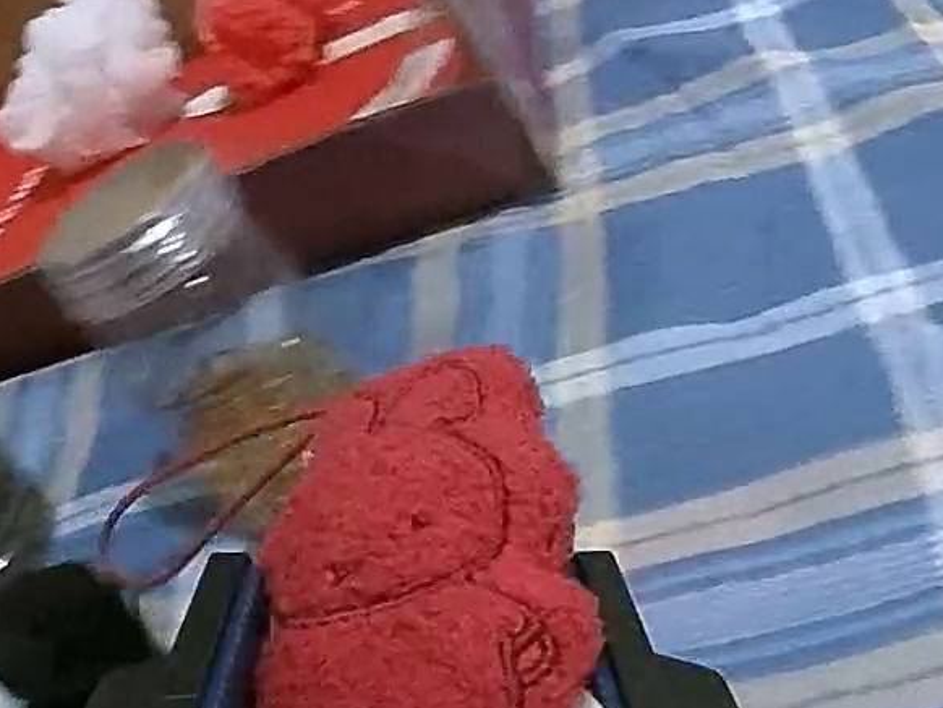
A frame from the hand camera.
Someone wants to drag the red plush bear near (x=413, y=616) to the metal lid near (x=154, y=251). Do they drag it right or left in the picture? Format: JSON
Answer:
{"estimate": "left"}
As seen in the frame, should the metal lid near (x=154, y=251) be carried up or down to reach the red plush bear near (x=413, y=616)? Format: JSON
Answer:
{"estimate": "down"}
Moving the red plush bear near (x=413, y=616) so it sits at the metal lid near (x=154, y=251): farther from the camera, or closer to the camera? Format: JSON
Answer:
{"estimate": "farther"}
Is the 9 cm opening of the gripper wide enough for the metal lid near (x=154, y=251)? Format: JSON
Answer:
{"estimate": true}
